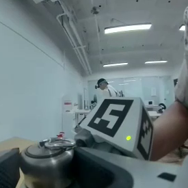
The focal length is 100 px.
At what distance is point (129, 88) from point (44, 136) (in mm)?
5702

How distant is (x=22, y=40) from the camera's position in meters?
1.14

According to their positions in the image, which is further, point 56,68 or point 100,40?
point 100,40

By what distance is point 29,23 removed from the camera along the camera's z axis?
133.1 cm

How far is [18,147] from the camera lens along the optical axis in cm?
66.9

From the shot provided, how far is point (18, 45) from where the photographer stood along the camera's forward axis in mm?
1065

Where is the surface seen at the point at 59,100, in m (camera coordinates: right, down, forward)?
(-0.830, 0.155, 2.492)

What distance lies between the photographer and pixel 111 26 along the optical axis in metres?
2.61

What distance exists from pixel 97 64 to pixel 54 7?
4.73 metres

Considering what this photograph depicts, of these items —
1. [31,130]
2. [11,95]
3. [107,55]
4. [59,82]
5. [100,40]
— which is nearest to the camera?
[11,95]

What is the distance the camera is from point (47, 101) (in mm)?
1832

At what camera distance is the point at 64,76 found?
3.00 meters

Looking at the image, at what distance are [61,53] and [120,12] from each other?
224.3 cm

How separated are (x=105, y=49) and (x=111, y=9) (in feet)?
9.42

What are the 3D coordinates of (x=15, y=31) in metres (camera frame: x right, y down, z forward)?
(-0.963, -0.900, 1.004)

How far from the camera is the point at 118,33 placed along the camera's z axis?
426.4 cm

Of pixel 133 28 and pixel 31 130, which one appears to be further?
pixel 133 28
